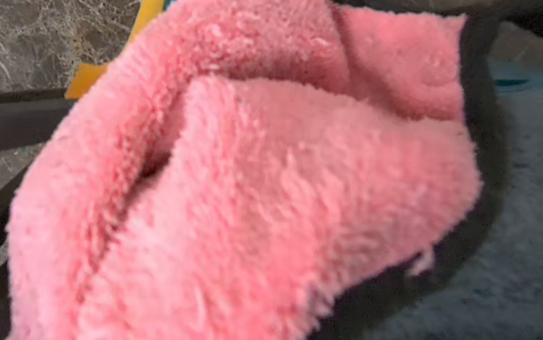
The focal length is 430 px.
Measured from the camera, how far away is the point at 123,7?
9.05 inches

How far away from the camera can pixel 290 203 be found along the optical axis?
7.0cm

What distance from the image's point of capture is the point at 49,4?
233 millimetres

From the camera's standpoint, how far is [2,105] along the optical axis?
9.7cm

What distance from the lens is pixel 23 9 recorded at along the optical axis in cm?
23.4

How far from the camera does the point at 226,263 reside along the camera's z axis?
0.217 feet

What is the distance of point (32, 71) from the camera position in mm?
228

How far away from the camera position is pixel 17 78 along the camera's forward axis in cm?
22.9

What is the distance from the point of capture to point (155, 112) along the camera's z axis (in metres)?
0.072
